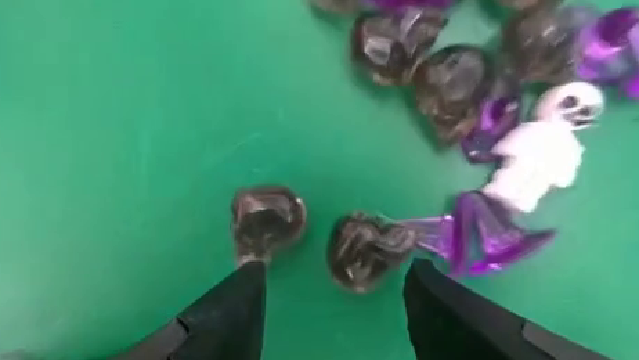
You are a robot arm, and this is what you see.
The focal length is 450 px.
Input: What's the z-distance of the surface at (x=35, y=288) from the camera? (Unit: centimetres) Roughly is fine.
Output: Around 15 centimeters.
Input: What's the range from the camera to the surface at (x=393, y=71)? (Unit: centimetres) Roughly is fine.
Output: Around 13 centimeters.
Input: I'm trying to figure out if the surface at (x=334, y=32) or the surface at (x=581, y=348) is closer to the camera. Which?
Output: The surface at (x=581, y=348).
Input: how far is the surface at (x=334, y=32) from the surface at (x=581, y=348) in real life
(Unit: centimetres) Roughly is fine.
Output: Around 11 centimeters.
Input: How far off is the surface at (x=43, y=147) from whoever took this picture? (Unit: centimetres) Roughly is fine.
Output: Around 15 centimeters.
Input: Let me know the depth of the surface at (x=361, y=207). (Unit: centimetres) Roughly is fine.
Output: Around 13 centimeters.
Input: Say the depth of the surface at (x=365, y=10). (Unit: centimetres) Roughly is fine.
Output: Around 14 centimeters.
